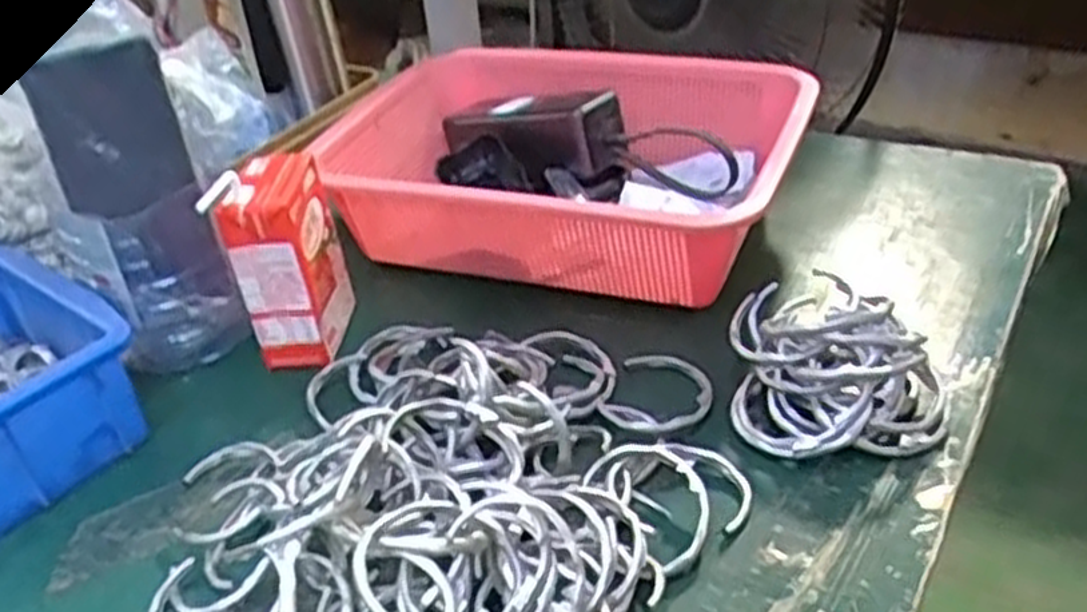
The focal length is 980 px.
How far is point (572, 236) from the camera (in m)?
0.61
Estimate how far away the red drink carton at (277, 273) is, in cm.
56.2
